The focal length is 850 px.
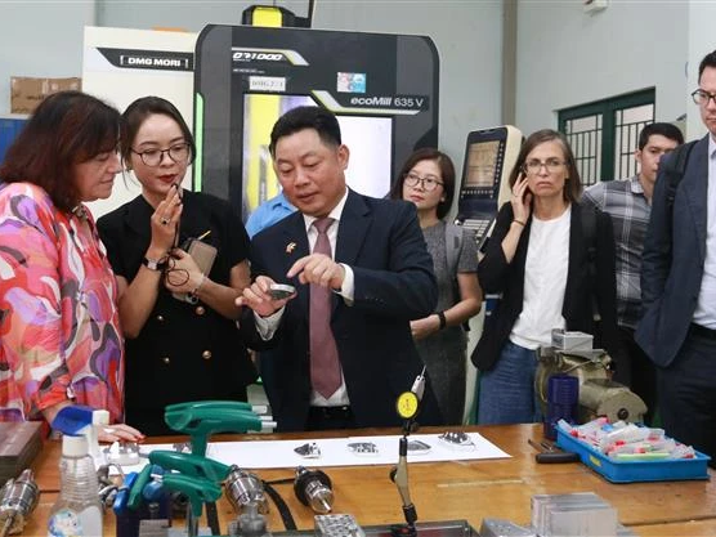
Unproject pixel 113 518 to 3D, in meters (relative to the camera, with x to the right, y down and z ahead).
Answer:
(-0.40, 0.41, 1.39)

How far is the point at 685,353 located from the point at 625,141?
3149 millimetres

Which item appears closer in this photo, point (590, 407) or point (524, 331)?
point (590, 407)

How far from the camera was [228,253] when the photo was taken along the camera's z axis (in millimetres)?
2253

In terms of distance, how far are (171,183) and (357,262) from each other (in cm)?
52

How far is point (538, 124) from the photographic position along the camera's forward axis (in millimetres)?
6553

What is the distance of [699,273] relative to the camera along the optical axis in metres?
2.55

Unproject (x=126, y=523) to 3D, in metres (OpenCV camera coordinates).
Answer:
(-0.33, 0.36, 1.22)

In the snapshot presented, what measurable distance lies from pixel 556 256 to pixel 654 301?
13.4 inches

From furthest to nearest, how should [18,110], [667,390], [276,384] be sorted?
[18,110] → [667,390] → [276,384]

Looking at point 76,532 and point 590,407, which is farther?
point 590,407

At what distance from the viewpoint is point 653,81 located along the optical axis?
16.5 feet

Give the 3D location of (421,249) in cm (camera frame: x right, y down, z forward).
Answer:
(16, -5, 216)

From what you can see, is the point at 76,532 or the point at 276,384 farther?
the point at 276,384

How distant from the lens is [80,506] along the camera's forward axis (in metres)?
1.20

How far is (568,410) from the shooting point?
1912 mm

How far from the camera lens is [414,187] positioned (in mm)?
3177

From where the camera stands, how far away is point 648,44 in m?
5.10

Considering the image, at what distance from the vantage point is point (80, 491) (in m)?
1.21

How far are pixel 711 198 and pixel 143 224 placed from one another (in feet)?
5.57

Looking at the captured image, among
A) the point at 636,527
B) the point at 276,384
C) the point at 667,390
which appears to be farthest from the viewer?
the point at 667,390

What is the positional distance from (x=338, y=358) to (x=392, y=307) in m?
0.19

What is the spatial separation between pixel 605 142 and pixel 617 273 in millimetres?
2587
